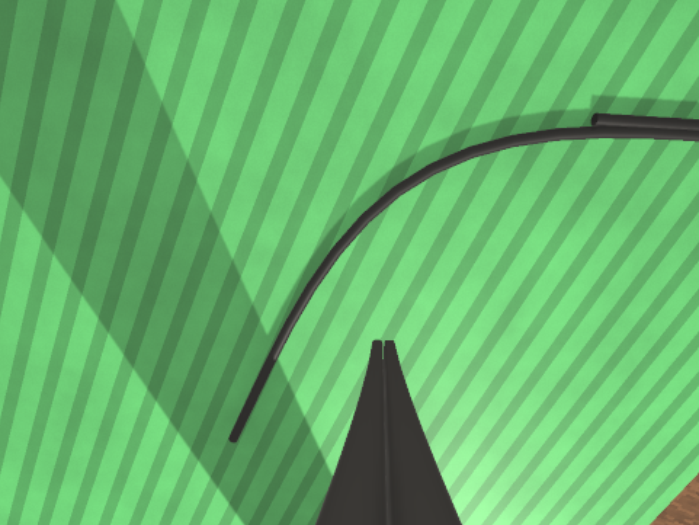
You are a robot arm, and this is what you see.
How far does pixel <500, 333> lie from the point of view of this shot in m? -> 0.242 m
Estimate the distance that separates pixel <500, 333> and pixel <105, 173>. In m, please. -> 0.239 m
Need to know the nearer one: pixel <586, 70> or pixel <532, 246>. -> Pixel <586, 70>
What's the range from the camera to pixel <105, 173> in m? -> 0.208 m
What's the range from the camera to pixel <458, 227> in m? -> 0.219 m
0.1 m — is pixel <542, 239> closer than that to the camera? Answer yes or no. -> No
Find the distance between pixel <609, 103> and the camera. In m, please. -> 0.198 m
